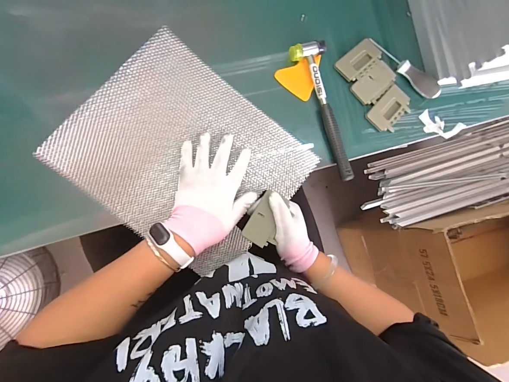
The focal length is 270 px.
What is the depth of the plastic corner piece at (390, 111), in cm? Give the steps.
Opposite edges: (406, 94), (375, 127)
Real size ≈ 8.2 cm
Apparent size = √((406 − 375)² + (127 − 94)²) = 45 px
Depth = focal length × real size ÷ apparent size = 270 × 8.2 ÷ 45 = 49.2 cm
